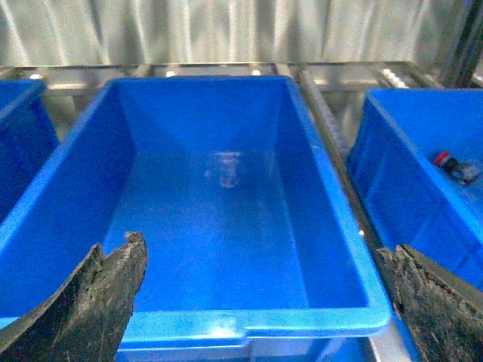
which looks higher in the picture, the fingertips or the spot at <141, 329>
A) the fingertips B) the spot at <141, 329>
A
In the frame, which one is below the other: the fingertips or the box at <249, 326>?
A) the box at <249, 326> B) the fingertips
A
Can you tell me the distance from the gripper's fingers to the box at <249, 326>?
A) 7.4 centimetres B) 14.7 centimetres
B
